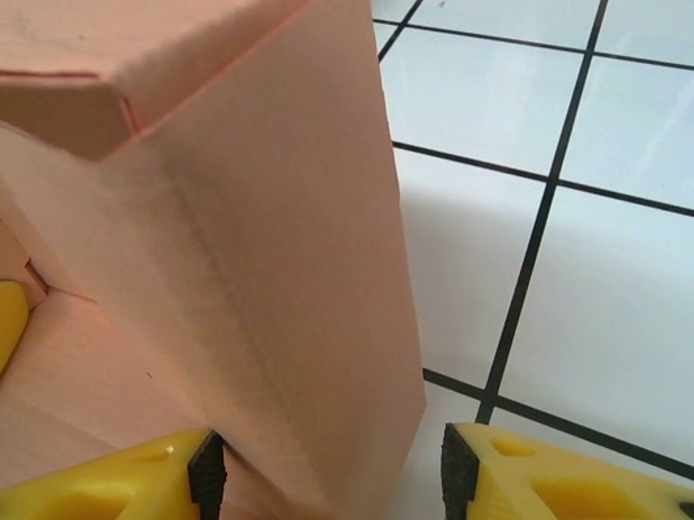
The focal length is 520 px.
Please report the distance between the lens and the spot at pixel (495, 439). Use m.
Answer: 0.082
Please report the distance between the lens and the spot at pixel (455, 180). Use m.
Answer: 0.215
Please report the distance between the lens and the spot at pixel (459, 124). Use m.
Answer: 0.237
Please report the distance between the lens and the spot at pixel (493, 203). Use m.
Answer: 0.206
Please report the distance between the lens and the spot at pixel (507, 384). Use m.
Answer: 0.159
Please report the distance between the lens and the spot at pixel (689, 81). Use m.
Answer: 0.248
